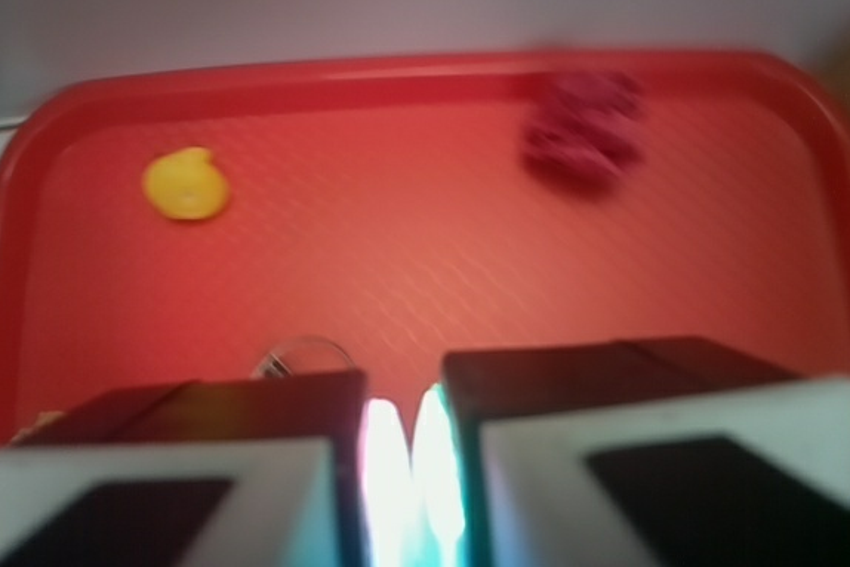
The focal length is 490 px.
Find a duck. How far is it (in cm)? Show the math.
Position in the image: (187, 184)
Opposite edges: (152, 203), (219, 170)
Apparent span = √((219 - 152)² + (203 - 170)²) = 75 px
Real span ≈ 3.3 cm
Distance from the camera = focal length · real span / apparent span = 490 · 3.3 / 75 = 21.6 cm
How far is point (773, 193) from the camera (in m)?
0.217
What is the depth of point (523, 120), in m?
0.226
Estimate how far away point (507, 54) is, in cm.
23.0
